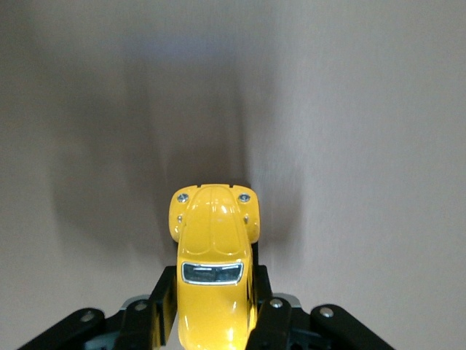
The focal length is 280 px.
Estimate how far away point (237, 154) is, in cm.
15.3
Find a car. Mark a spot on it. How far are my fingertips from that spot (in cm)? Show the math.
Where the fingertips would meet: at (216, 278), depth: about 16.4 cm
Car: at (212, 273), depth: about 12.4 cm
Forward = object depth - fingertip depth = 12.4 - 16.4 = -4.0 cm
Right of the fingertips: about 0.1 cm
Down from the fingertips: about -1.7 cm
Straight-line distance = sqrt(forward^2 + right^2 + down^2) = sqrt((-4.0)^2 + 0.1^2 + (-1.7)^2) = 4.3 cm
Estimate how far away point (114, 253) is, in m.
0.162
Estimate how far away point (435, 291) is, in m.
0.176
